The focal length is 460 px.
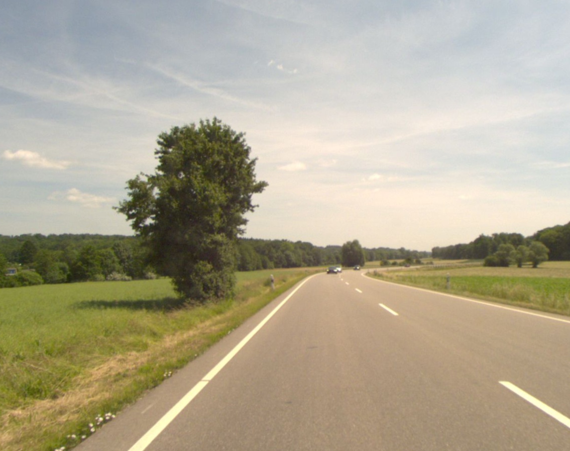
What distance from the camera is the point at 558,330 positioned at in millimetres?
10119

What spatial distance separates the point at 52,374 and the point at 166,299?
20614mm

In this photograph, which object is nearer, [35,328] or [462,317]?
[462,317]

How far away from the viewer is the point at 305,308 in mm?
17056

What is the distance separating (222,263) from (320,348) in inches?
600

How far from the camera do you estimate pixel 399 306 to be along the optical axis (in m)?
17.2

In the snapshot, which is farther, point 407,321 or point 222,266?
point 222,266

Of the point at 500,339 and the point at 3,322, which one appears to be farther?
the point at 3,322

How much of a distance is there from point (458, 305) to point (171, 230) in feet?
45.2

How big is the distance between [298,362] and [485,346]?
12.6 ft

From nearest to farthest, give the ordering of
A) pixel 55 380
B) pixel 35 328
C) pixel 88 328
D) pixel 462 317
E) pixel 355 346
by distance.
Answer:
pixel 55 380
pixel 355 346
pixel 462 317
pixel 88 328
pixel 35 328

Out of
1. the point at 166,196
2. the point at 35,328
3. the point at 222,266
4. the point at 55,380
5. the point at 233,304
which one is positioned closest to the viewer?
the point at 55,380

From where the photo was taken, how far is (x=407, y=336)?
32.6 ft

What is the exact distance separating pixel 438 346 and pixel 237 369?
13.3ft

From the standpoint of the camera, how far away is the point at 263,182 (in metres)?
28.6

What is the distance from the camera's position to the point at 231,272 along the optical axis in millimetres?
25305

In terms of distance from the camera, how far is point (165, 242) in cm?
2218

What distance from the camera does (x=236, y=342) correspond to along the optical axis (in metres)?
9.88

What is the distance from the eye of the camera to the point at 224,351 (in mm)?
8832

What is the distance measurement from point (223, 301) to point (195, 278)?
183 centimetres

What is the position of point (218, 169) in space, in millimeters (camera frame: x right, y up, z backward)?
(-3058, 2589, -22434)

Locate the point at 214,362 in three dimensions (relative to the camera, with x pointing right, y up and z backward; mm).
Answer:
(-1216, -2403, -7964)

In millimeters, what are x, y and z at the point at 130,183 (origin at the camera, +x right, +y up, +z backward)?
(-6965, 1834, -21766)
